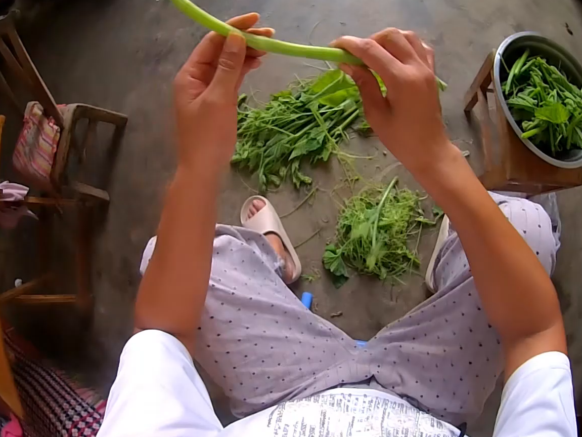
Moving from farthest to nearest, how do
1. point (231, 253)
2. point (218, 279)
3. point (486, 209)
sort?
1. point (231, 253)
2. point (218, 279)
3. point (486, 209)

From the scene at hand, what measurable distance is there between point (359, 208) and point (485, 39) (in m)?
0.705

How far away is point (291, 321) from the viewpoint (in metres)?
0.484

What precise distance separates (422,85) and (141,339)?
1.213 ft

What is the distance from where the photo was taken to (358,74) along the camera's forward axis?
0.813ft

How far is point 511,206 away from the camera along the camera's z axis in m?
0.308

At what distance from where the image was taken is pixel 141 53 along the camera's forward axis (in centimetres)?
100.9

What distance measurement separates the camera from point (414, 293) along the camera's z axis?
762 millimetres

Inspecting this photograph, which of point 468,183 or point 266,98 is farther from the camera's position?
point 266,98

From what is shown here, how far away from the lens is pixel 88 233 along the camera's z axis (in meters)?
1.020

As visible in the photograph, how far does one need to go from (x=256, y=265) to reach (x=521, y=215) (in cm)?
40.3

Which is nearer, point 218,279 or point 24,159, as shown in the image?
point 218,279

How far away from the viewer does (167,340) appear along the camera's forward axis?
30.9 centimetres

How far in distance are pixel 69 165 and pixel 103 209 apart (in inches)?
10.00

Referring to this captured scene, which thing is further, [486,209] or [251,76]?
[251,76]

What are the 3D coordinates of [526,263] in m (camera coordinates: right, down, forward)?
(0.220, 0.045, 0.227)

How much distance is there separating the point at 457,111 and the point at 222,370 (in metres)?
0.845

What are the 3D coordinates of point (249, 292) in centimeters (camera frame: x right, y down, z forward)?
(-6.2, 11.2, 46.1)

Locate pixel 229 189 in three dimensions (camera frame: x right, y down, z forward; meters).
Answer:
(-0.180, -0.085, 0.904)

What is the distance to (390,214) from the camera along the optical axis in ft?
2.448

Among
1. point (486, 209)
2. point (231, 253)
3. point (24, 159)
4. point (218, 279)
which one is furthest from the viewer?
point (24, 159)

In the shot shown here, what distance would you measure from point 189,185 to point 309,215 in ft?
1.977

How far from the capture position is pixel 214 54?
220mm
